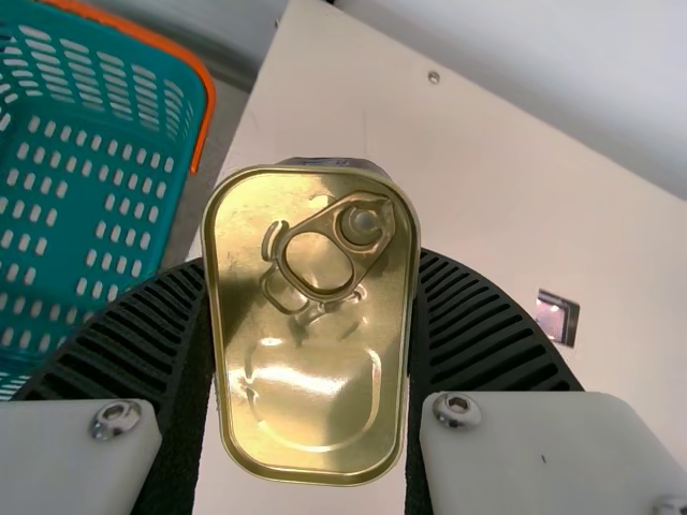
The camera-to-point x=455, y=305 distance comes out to 4 inches.
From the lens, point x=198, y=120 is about 17 inches away.
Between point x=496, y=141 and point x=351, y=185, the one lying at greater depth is point x=496, y=141.
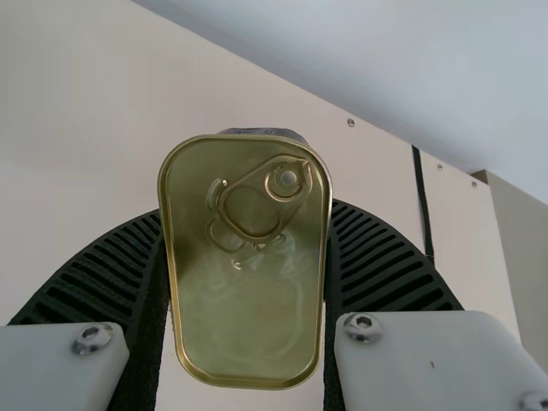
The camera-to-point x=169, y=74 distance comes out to 15 inches.
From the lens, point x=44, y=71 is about 12 inches away.
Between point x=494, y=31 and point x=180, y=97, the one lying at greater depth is point x=494, y=31.
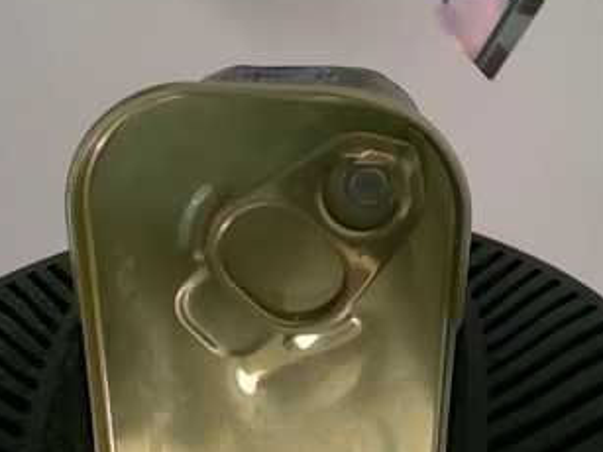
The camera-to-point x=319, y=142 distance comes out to 4 inches.
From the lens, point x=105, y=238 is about 4 inches away.
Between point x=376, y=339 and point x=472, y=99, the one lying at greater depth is point x=472, y=99.
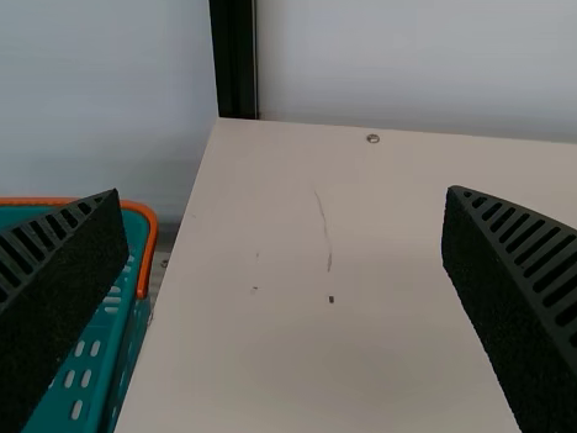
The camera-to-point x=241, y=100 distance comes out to 20 inches.
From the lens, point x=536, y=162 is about 19 inches away.
